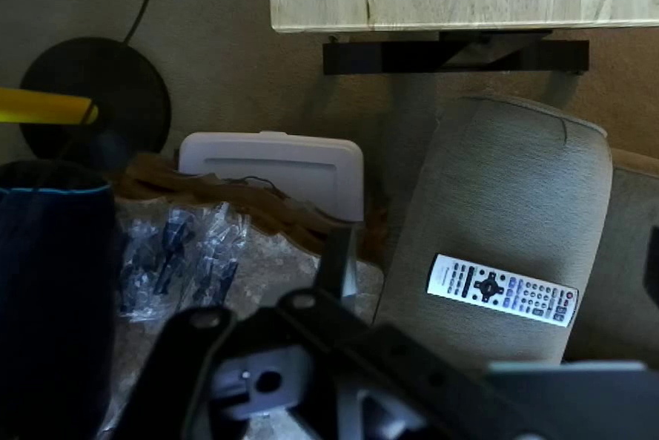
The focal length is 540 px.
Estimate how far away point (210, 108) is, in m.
1.420
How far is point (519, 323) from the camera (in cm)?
70.8
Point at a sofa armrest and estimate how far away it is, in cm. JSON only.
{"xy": [517, 188], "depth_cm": 70.0}
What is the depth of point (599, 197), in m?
0.735
